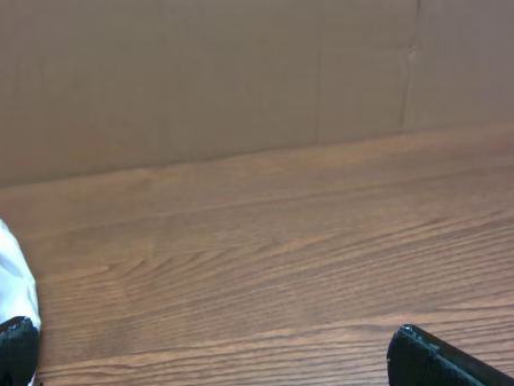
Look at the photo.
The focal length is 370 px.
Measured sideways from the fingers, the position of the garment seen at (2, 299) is 7 inches left.
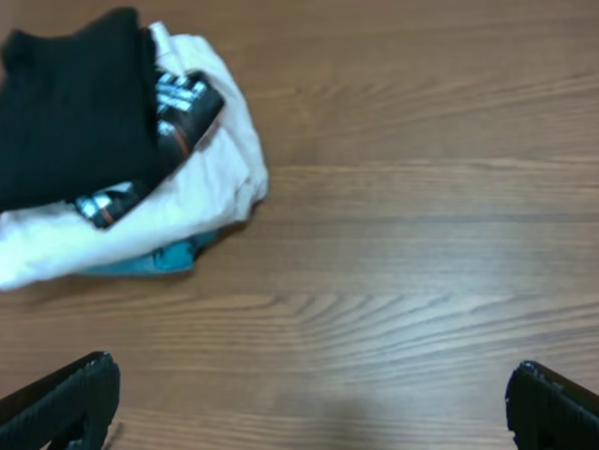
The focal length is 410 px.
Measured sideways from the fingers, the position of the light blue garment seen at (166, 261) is 6 inches left.
